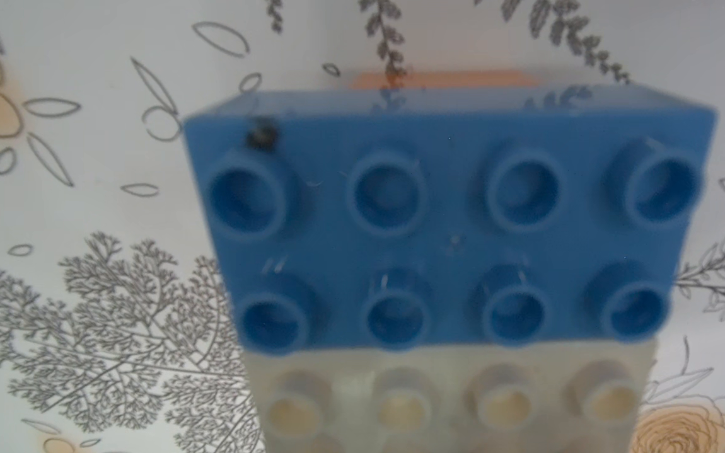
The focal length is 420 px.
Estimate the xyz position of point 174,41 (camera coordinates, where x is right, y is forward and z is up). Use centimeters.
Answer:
(-3.3, 8.7, 3.1)

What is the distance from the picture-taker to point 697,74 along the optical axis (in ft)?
0.248

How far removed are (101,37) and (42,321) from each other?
0.067 m

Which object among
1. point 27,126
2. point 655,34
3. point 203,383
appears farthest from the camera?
point 203,383

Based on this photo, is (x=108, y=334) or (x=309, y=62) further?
(x=108, y=334)

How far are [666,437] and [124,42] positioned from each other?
164 mm

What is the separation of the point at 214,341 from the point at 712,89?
125 mm

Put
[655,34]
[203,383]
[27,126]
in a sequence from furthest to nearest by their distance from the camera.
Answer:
1. [203,383]
2. [27,126]
3. [655,34]

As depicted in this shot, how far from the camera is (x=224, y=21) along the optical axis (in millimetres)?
84

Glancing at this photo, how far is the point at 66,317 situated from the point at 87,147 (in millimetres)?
43

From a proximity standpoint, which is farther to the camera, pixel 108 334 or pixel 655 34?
pixel 108 334

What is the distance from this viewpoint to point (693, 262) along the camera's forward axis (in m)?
0.090

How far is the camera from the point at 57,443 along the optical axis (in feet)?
0.440

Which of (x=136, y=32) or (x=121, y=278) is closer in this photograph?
(x=136, y=32)

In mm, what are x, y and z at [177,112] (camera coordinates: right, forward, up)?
(-35, 92, 21)

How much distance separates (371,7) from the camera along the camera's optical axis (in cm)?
8.0

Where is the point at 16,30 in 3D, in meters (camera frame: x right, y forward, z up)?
(-0.061, 0.090, 0.032)

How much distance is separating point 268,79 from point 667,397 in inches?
5.06

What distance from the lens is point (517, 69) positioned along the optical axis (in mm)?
80

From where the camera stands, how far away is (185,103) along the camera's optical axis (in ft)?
0.299

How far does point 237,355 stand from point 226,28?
2.84 inches

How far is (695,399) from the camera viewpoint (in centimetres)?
10.6

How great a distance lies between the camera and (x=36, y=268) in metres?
0.110
